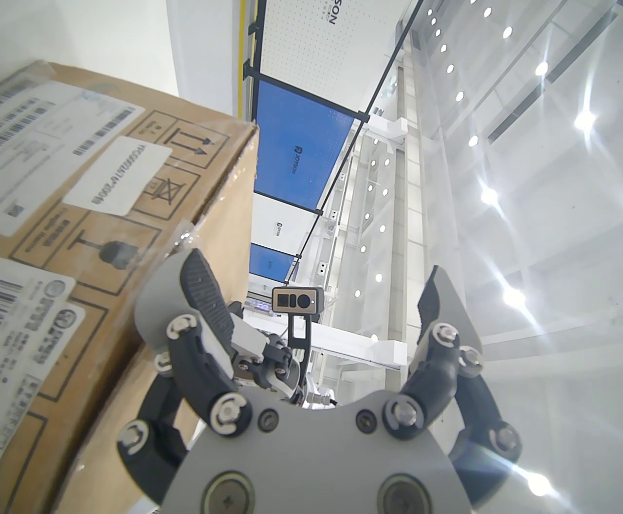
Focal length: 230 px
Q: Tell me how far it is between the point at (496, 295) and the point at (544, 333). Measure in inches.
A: It comes to 64.0 in.
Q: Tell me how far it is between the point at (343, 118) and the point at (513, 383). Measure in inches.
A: It comes to 287.3 in.
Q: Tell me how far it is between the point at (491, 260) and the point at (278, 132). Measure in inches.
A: It comes to 294.0 in.
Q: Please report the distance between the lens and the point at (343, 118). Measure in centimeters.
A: About 214.9 cm from the camera.
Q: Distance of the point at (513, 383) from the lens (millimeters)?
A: 5515 mm from the camera.
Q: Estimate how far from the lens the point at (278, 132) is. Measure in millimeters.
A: 2404 mm or so.
